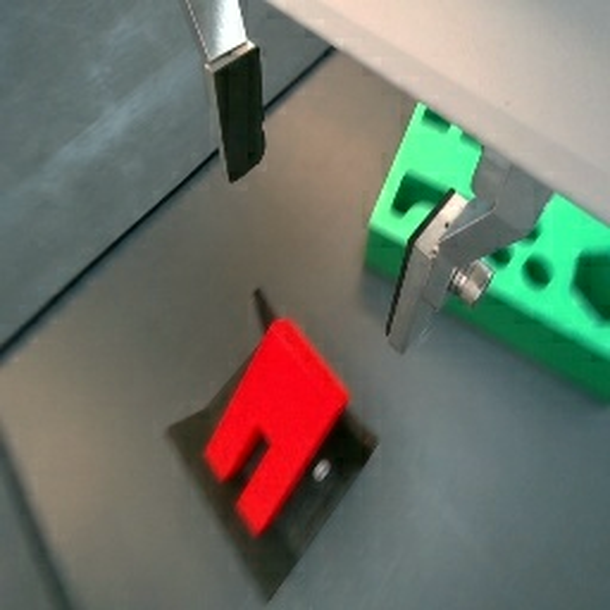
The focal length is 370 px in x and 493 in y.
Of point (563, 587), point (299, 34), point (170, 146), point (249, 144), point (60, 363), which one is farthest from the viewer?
point (299, 34)

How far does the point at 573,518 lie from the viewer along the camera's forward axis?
28.4 cm

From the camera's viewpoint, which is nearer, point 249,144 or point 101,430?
point 249,144

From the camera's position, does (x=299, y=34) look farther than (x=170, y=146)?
Yes

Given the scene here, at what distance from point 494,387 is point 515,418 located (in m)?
0.024

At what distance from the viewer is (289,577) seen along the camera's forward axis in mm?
280

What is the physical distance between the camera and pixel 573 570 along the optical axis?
273 millimetres

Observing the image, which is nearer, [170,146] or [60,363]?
[60,363]

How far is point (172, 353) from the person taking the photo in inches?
13.56

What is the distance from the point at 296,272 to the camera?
366 mm

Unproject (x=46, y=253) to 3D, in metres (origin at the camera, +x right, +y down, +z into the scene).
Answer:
(-0.242, -0.037, 0.354)

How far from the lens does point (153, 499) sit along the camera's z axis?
0.996 feet

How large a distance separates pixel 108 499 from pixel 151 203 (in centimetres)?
21.7

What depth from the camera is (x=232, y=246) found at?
0.379 m

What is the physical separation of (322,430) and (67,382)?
9.82 inches

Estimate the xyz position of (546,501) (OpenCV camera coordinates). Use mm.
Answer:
(195, 116, 288)

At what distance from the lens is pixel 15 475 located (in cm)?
31.5

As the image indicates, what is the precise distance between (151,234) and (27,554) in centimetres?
23.2

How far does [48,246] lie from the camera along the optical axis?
354 mm

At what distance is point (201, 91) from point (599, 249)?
1.280 ft

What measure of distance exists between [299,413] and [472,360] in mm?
175

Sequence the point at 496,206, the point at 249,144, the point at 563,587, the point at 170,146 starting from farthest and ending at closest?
the point at 170,146, the point at 563,587, the point at 249,144, the point at 496,206

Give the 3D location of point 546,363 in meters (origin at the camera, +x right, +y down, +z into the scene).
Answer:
(0.214, 0.038, 0.317)
